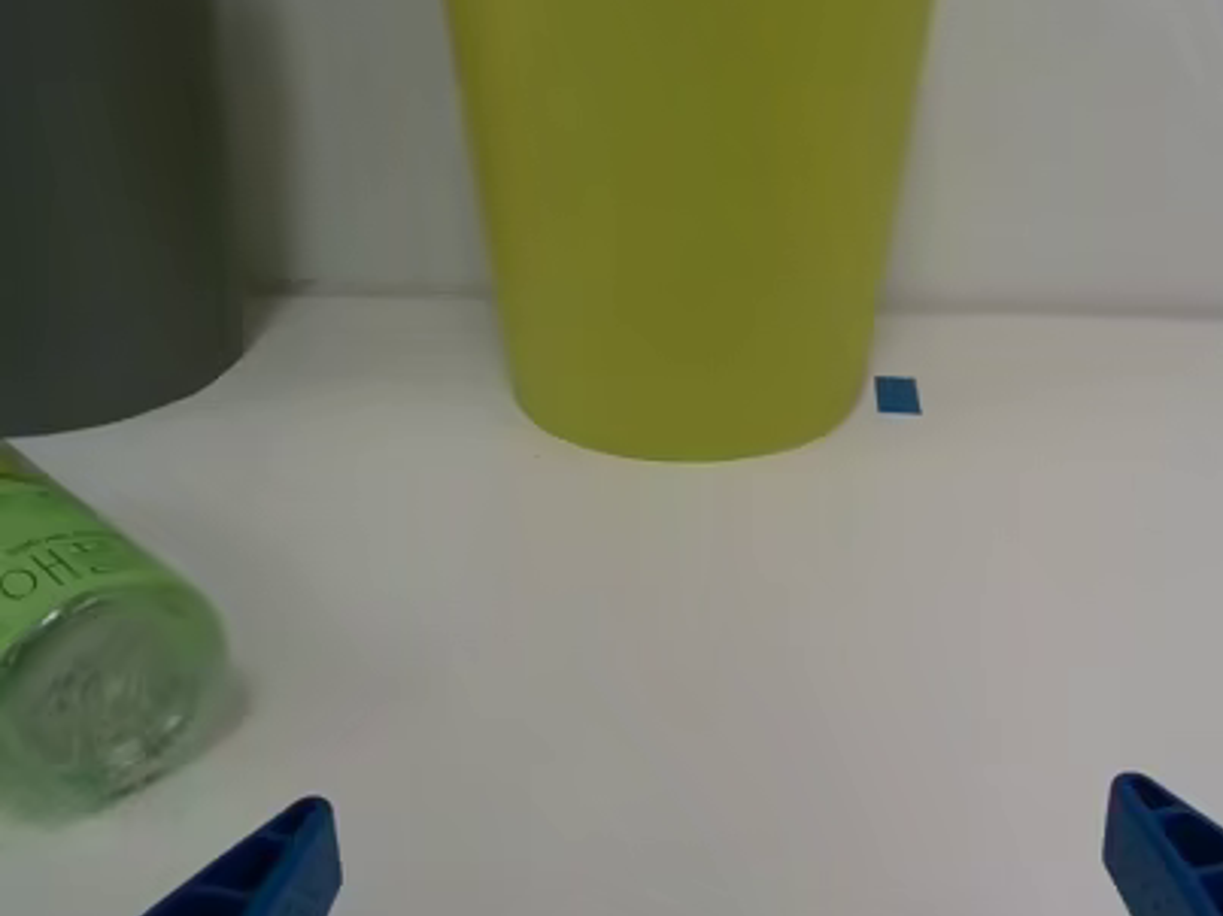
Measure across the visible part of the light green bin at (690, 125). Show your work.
True size ≈ 16.8 cm
Opposite edges: (466, 127), (909, 143)
Apparent size = √((909 - 466)² + (143 - 127)²) = 443 px
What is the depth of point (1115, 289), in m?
0.623
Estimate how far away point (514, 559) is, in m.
0.411
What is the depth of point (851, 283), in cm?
46.9
